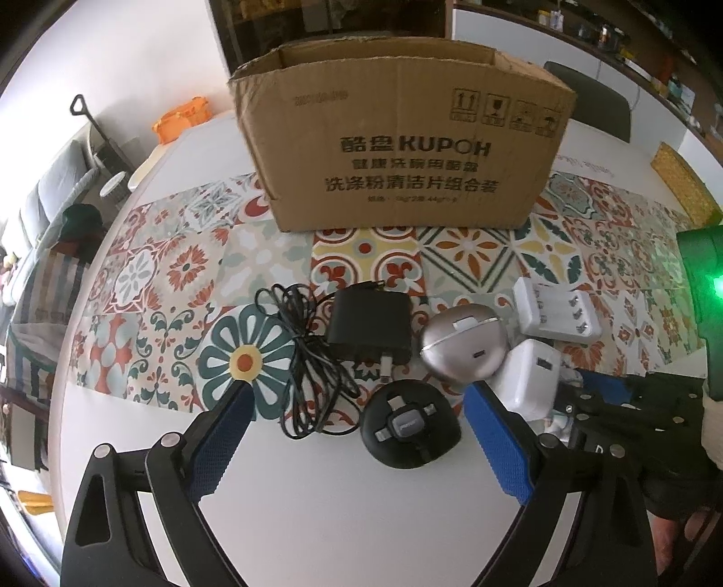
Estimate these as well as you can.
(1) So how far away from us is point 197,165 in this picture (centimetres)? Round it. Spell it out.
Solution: Thirty-five centimetres
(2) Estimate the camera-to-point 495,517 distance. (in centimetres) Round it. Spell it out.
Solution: Thirteen centimetres
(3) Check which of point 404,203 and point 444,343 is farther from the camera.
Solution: Point 404,203
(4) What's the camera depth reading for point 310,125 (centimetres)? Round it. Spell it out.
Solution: Fourteen centimetres
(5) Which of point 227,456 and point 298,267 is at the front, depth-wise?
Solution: Point 227,456
